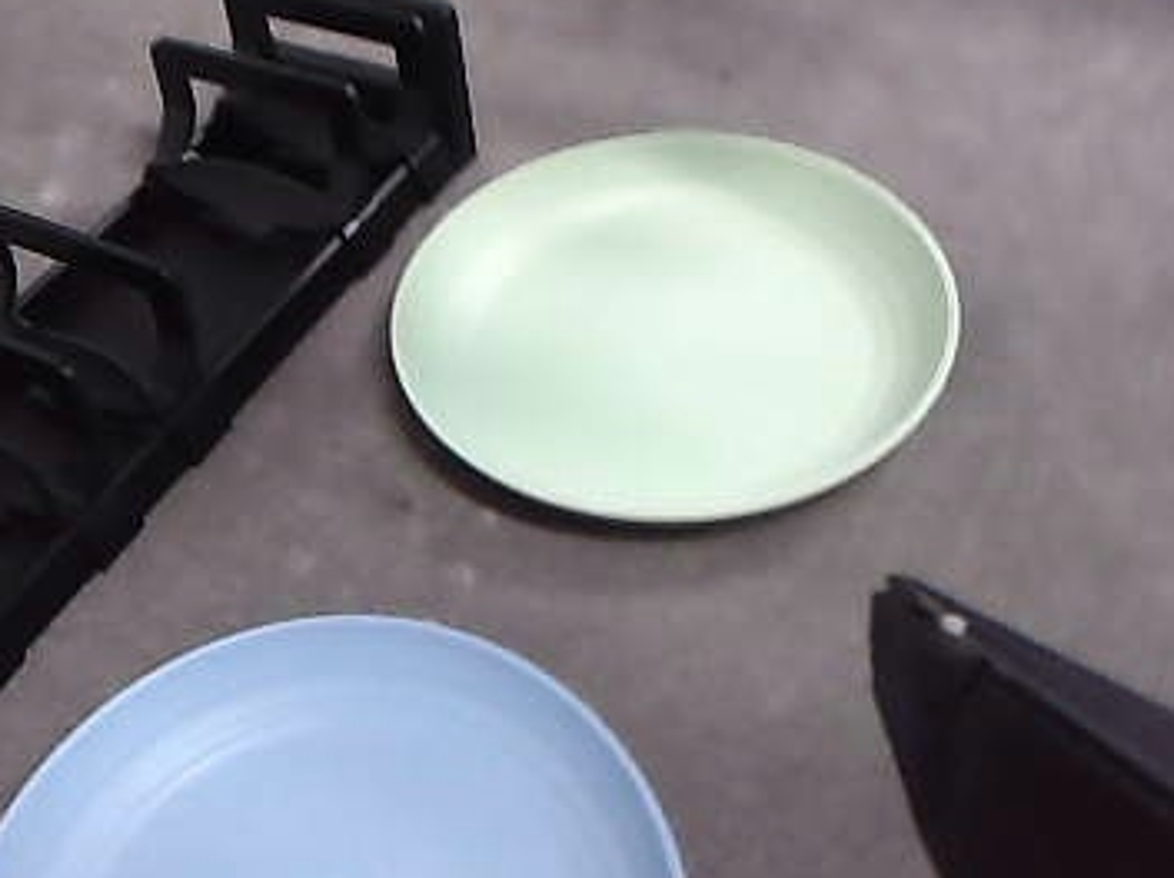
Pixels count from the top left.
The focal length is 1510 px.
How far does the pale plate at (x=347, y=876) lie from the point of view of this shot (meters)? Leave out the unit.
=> 0.428
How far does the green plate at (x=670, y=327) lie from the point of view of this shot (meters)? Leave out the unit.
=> 0.566
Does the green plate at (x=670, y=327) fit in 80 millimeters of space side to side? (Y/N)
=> N
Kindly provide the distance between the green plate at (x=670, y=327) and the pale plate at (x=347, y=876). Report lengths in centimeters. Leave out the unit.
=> 24.0
